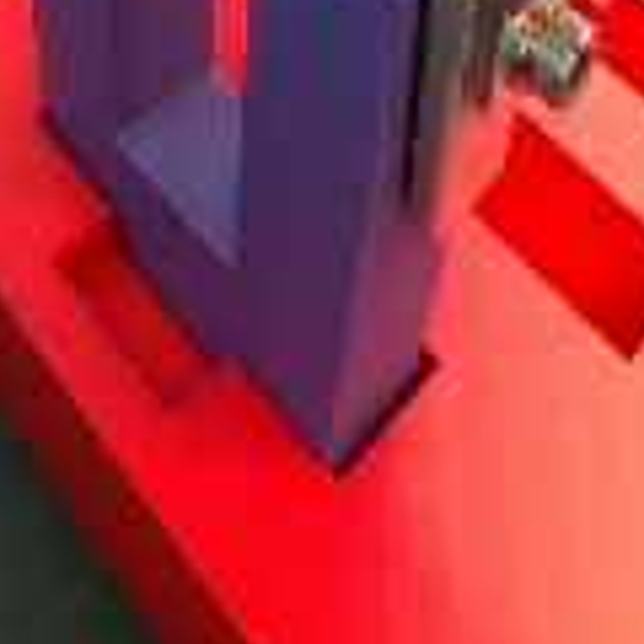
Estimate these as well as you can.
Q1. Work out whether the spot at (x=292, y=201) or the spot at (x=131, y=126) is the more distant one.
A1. spot at (x=131, y=126)

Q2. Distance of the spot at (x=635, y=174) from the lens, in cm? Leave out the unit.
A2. 22.5

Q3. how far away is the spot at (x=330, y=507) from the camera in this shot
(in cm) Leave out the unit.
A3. 16.7

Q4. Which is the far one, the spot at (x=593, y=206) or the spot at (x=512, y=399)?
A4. spot at (x=593, y=206)

